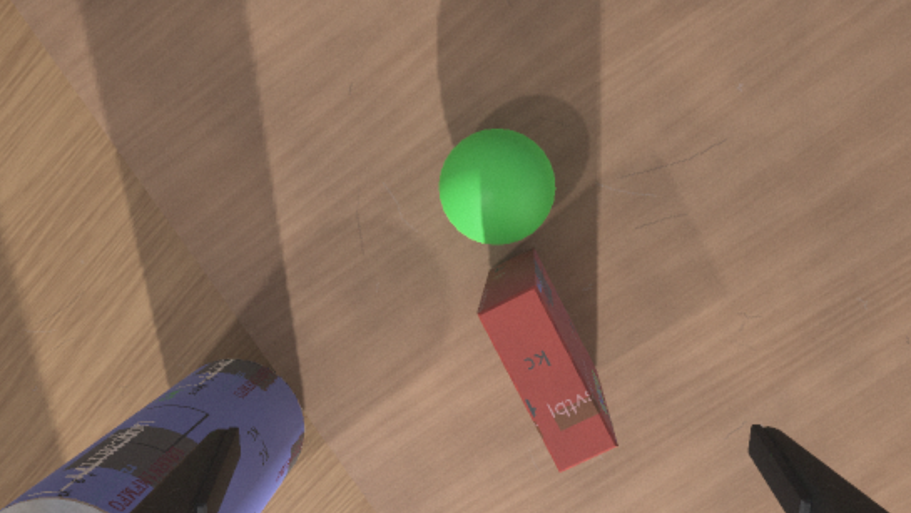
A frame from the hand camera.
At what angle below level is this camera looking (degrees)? 80
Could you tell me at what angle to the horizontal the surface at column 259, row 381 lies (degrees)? 90
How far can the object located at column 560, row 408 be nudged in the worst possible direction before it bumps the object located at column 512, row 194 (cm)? 0.7
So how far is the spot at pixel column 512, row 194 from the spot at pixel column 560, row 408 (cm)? 7.1
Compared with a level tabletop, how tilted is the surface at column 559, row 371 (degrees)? 0
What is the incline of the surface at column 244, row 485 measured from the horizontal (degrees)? 90
